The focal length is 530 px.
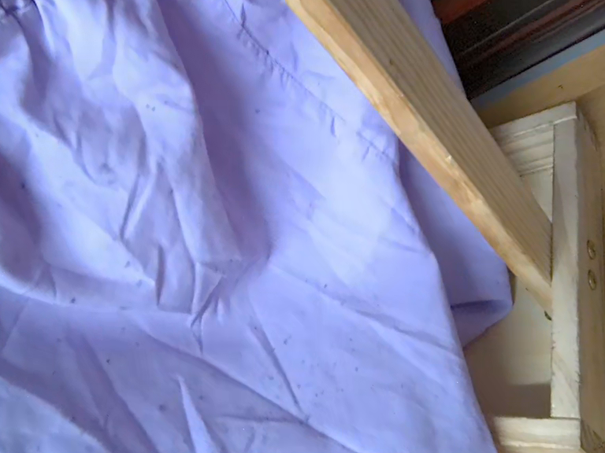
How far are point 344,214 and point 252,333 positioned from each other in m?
0.08

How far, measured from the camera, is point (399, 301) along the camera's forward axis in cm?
29.5

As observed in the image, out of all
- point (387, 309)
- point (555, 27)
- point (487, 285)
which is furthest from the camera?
point (555, 27)

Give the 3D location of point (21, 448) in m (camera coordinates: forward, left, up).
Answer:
(0.218, 0.122, -0.090)

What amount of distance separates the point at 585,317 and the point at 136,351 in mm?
266

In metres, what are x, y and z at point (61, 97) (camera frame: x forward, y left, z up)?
(0.240, 0.113, 0.056)

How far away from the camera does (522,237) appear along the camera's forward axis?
1.064ft

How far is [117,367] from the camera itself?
0.25 m

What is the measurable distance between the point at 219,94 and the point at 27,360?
159 mm

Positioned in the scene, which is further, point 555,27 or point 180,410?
point 555,27

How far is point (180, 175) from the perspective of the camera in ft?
0.86

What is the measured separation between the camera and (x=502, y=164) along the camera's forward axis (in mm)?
321

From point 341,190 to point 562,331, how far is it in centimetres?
15.8

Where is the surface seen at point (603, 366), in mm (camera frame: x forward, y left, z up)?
(340, -184, -81)

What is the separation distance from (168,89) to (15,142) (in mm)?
74

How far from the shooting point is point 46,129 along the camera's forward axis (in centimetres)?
23.4

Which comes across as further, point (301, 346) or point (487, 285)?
point (487, 285)

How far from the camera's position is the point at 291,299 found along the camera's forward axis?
297 millimetres

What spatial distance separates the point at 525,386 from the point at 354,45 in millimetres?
258

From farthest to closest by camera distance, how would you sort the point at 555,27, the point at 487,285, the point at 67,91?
the point at 555,27 → the point at 487,285 → the point at 67,91

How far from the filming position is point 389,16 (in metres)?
0.24

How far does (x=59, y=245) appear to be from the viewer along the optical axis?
24.5cm

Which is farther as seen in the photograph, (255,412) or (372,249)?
(372,249)
